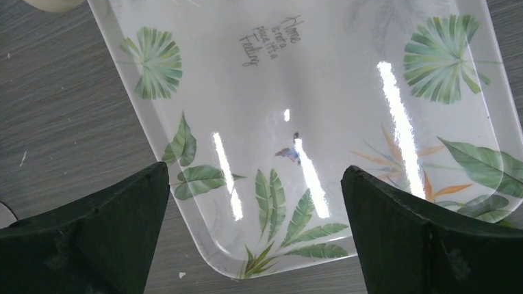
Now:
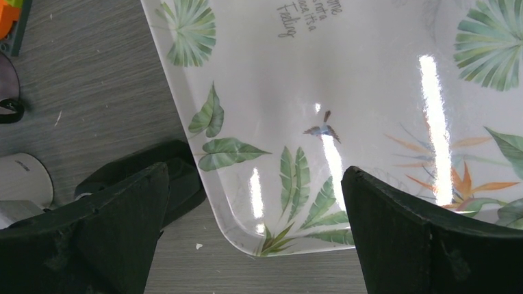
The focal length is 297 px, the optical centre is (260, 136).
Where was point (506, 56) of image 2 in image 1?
[448, 73]
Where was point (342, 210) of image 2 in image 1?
[319, 225]
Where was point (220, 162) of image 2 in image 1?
[196, 189]
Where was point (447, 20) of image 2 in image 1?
[394, 43]
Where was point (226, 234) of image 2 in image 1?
[209, 260]
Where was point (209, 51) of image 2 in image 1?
[176, 83]
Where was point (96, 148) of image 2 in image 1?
[67, 186]
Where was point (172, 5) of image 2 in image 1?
[135, 40]
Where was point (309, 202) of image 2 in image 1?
[287, 221]
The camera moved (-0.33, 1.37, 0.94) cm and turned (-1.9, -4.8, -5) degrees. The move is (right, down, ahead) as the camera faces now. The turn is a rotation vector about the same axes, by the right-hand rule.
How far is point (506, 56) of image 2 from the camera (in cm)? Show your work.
Same point in image 1: (448, 73)
Lens distortion: small
With the camera's turn undone = (448, 73) rotated by (1.9, 4.8, 5) degrees = (492, 77)
Parallax in y = 77 - 56 = 21 px
Pixels from centre = 77 - 136 = -59 px
Depth = (focal length × move down - pixels from centre × move ahead) / parallax = (297 × 1.37 - (-59) × 0.94) / 21 = (406.89 - (-55.46)) / 21 = 462.35 / 21 = 22.0 cm
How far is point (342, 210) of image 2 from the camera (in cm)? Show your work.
Same point in image 1: (319, 225)
Lens distortion: small
With the camera's turn undone = (319, 225) rotated by (1.9, 4.8, 5) degrees = (337, 222)
Parallax in y = 222 - 210 = 12 px
Pixels from centre = 222 - 136 = 86 px
Depth = (focal length × move down - pixels from centre × move ahead) / parallax = (297 × 1.37 - 86 × 0.94) / 12 = (406.89 - 80.84) / 12 = 326.05 / 12 = 27.2 cm
